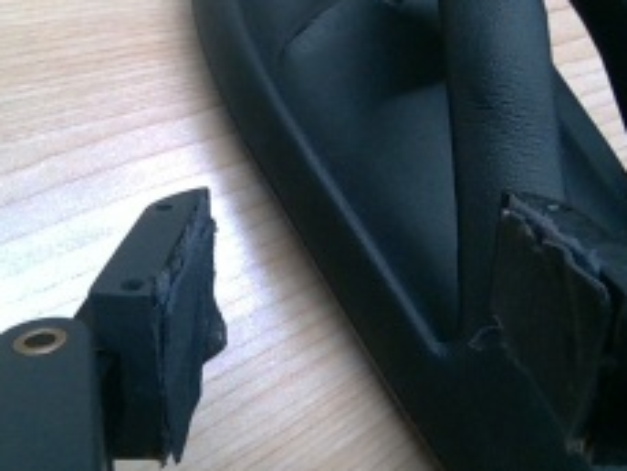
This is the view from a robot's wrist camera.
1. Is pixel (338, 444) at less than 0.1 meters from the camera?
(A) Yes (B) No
(B)
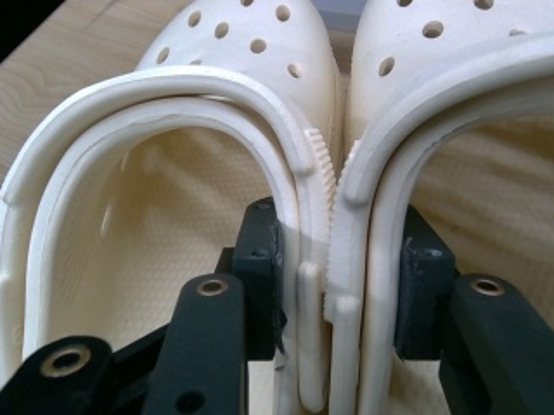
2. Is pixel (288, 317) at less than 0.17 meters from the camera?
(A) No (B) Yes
(B)
